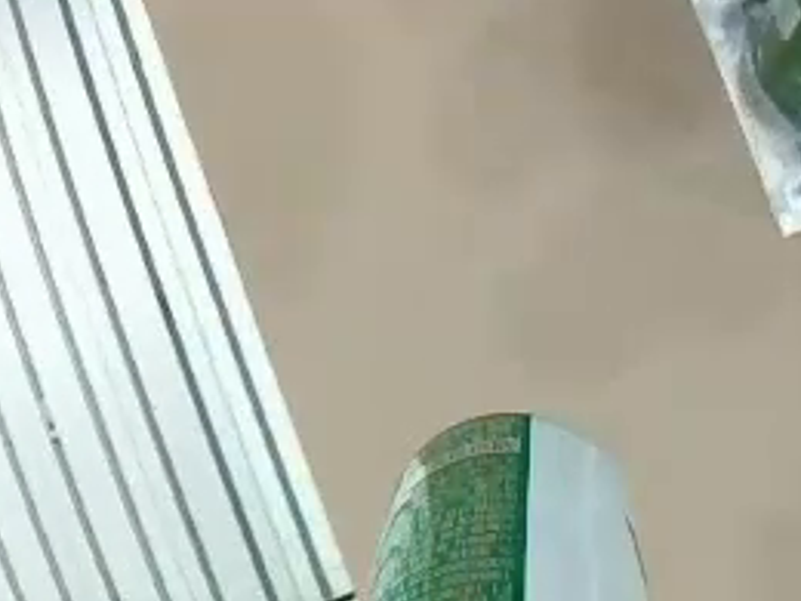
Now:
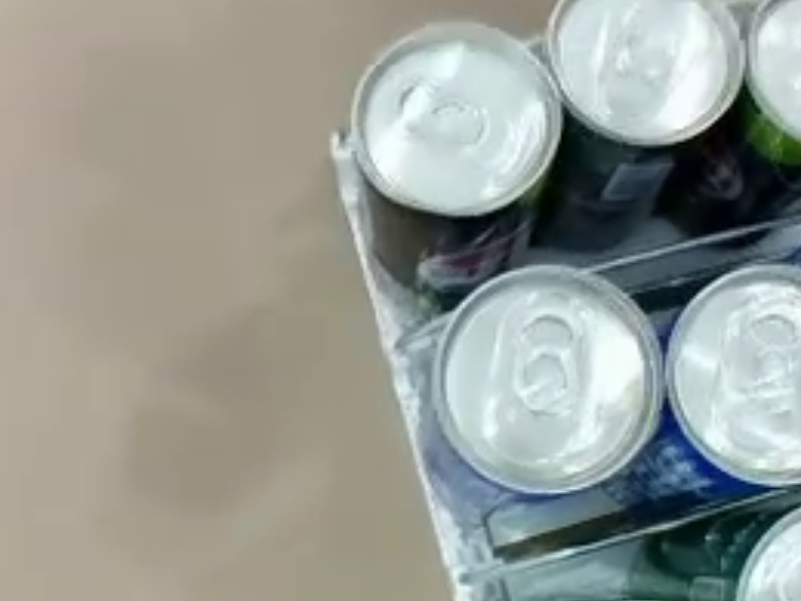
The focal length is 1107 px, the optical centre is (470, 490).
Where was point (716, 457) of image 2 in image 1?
out of view
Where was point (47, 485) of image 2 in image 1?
out of view
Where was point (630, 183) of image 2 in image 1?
out of view
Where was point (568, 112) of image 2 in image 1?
out of view
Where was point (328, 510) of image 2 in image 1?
out of view
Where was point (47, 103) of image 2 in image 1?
out of view
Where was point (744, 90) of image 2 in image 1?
out of view
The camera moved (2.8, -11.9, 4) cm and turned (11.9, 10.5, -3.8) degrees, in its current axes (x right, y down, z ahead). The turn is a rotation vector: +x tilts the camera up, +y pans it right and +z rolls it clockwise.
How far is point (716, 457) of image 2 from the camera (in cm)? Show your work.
Same point in image 1: out of view, so can't triangulate
Depth by eye ~ 24.9 cm
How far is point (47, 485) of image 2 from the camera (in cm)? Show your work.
Same point in image 1: out of view, so can't triangulate
Depth by eye ~ 37.9 cm
